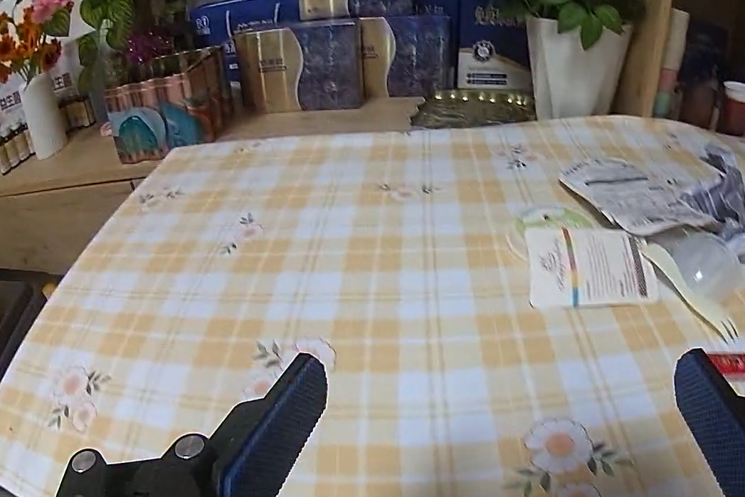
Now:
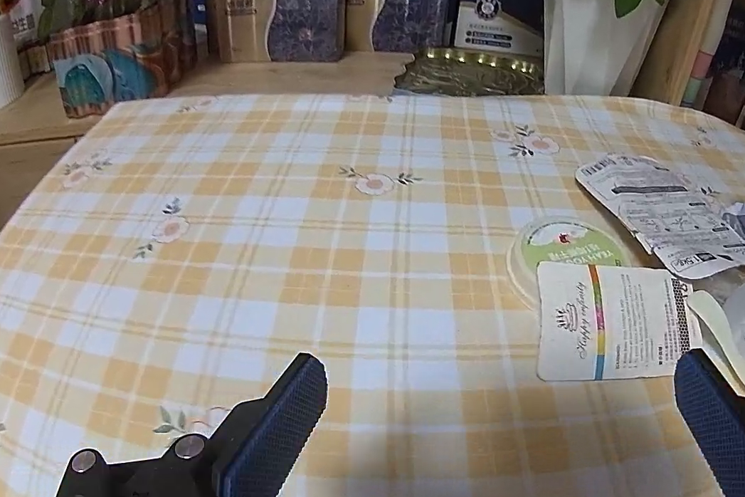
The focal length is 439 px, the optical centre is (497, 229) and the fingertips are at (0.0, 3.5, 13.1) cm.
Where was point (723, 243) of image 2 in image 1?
[675, 213]
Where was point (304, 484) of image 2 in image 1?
[368, 377]
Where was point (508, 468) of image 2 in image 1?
[511, 360]
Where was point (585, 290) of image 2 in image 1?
[560, 245]
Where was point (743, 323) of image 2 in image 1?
[690, 266]
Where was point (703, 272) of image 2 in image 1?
[651, 229]
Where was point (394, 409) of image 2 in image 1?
[430, 328]
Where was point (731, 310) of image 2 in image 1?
[679, 257]
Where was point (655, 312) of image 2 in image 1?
[615, 259]
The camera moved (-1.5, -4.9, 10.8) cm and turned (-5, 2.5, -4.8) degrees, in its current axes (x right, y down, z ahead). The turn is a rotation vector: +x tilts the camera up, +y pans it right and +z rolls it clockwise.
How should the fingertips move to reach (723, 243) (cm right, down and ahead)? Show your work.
Same point in image 1: (675, 213)
Lens distortion: too large to triangulate
Depth by eye ≈ 30.8 cm
Right of the camera ≈ 17.5 cm
Down from the camera ≈ 1.1 cm
From the fingertips = (right, down, depth) - fingertips = (17.5, 1.1, 30.8) - (0.0, 3.5, 13.1) = (17.5, -2.4, 17.7) cm
Is that point where the fingertips would close? no
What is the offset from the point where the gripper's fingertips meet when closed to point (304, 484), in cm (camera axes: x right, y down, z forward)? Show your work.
Same point in image 1: (368, 377)
Lens distortion: too large to triangulate
Depth by eye ≈ 15.9 cm
Right of the camera ≈ -8.6 cm
Down from the camera ≈ 11.5 cm
From the fingertips = (right, down, depth) - fingertips = (-8.6, 11.5, 15.9) - (0.0, 3.5, 13.1) = (-8.6, 8.0, 2.8) cm
Is that point where the fingertips would close? no
